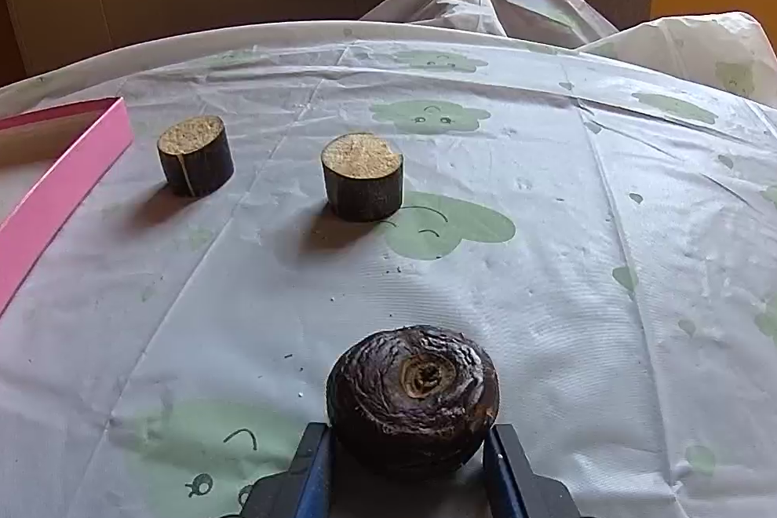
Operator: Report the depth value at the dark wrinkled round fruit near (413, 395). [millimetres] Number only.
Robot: 113
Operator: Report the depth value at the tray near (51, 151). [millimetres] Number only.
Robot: 240
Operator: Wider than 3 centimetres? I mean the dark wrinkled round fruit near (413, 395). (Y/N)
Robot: Y
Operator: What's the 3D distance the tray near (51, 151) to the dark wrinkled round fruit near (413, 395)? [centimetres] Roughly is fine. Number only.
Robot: 29
